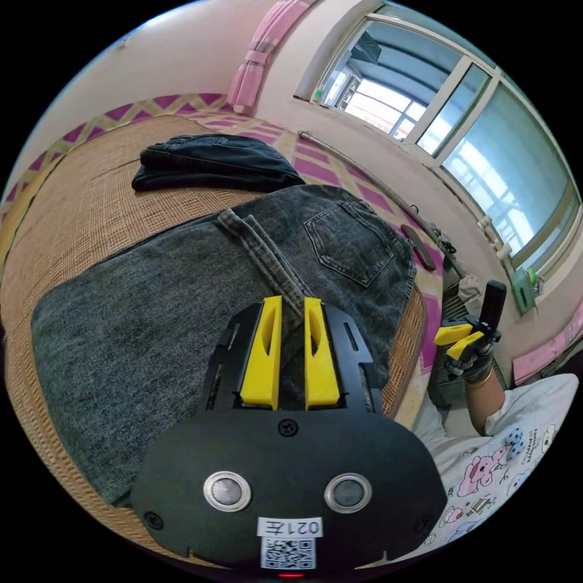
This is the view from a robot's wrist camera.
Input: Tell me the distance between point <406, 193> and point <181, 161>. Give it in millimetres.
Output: 1004
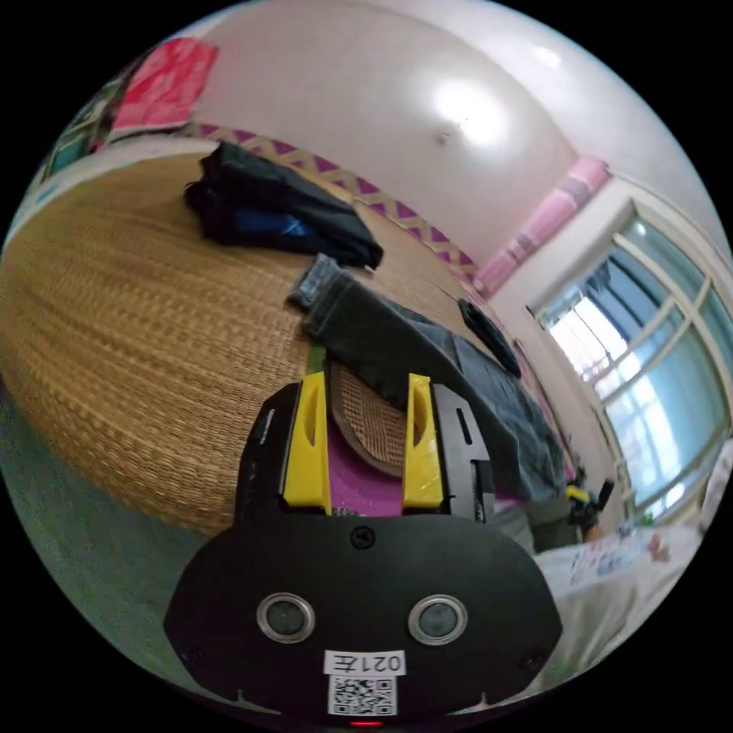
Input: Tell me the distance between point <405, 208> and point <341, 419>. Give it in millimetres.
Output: 2036
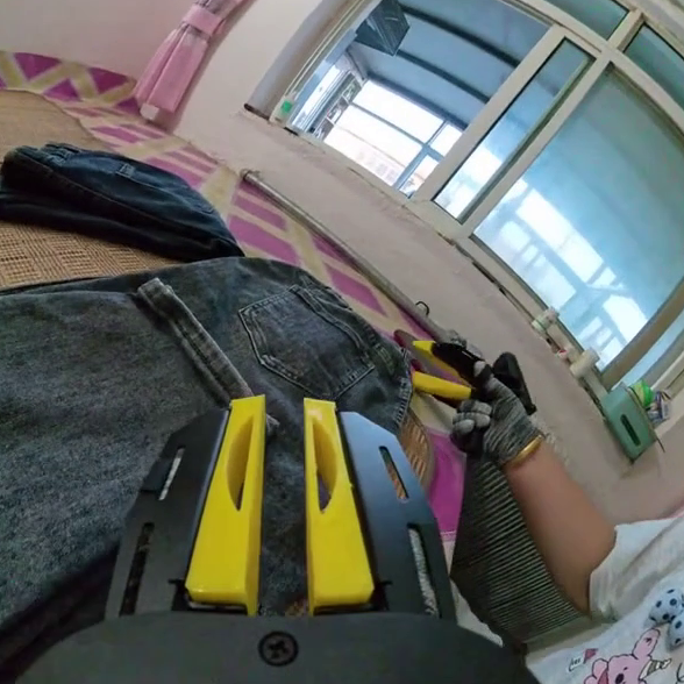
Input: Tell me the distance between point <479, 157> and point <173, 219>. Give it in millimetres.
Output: 1174
